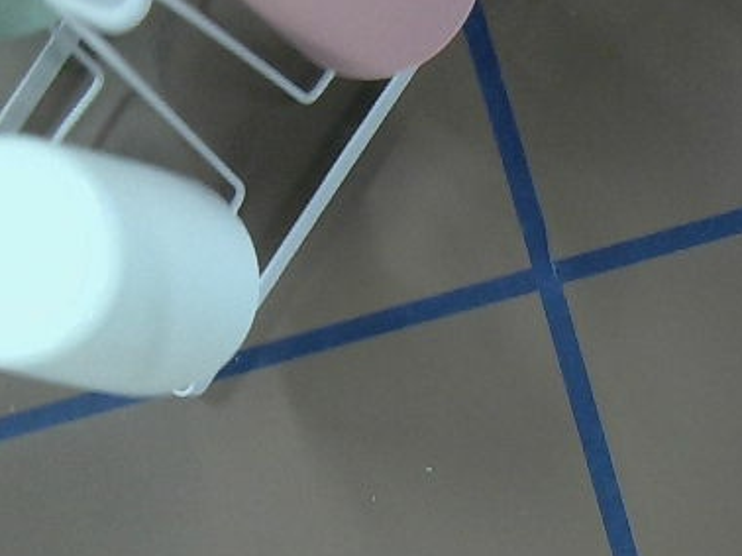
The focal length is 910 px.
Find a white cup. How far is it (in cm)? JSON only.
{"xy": [65, 266], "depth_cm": 21.4}
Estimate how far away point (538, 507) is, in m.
0.365
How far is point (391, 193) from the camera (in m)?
0.368
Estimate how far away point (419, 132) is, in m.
0.367
